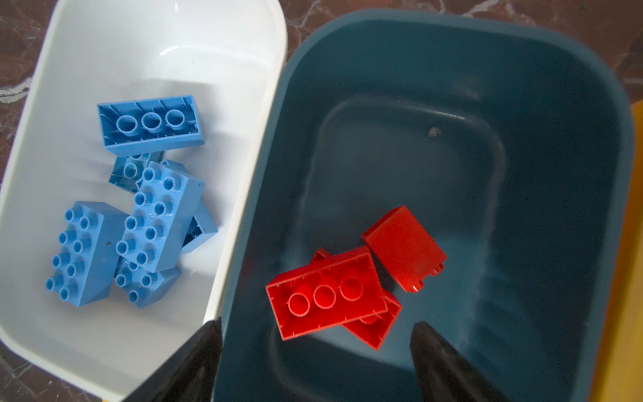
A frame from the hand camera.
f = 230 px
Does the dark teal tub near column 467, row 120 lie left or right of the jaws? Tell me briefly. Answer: The dark teal tub near column 467, row 120? right.
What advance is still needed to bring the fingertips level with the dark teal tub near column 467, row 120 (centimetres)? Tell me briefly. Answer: Something like 10.6cm.
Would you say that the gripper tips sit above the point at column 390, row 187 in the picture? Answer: No.
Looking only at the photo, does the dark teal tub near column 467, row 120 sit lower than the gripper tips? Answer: No.
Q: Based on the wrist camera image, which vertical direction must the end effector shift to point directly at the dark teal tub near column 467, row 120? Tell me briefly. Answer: Up in the wrist-cam view.
